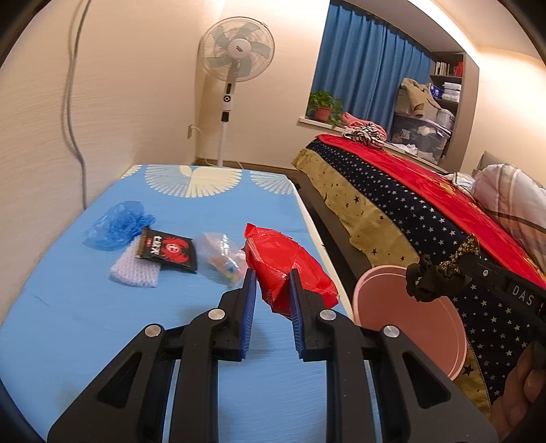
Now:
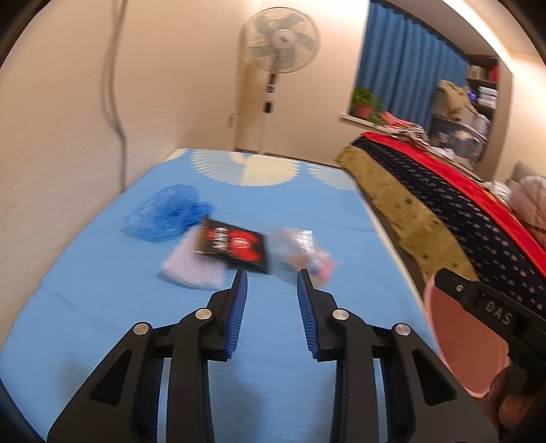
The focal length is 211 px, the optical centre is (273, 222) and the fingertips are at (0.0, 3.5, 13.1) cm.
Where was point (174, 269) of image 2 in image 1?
[120, 272]
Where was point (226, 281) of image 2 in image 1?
[160, 280]
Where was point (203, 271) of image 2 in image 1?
[142, 272]
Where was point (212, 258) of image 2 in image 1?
[149, 262]
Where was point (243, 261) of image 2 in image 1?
[174, 263]
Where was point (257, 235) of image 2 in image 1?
[187, 241]
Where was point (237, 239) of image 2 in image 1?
[170, 244]
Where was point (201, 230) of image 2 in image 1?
[141, 239]
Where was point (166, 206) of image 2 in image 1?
[117, 220]
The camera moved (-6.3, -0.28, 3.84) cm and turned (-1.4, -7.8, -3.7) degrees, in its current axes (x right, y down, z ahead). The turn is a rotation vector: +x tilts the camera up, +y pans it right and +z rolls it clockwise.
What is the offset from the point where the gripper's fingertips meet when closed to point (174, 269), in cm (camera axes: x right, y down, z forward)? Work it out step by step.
In image 1: (120, 272)
Lens distortion: too large to triangulate
Depth ≈ 18.9 cm
Right of the camera ≈ -9.8 cm
Down from the camera ≈ 4.7 cm
Offset = (right, down, depth) - fingertips = (-9.8, 4.7, 18.9) - (0.0, 3.5, 13.1) = (-9.8, 1.2, 5.8) cm
Is that point where the fingertips would close? no
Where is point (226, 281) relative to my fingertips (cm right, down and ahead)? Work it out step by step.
In image 1: (160, 280)
Lens distortion: too large to triangulate
Depth ≈ 21.0 cm
Right of the camera ≈ -4.8 cm
Down from the camera ≈ 6.1 cm
Offset = (right, down, depth) - fingertips = (-4.8, 6.1, 21.0) - (0.0, 3.5, 13.1) = (-4.8, 2.6, 7.9) cm
Is that point where the fingertips would close? no
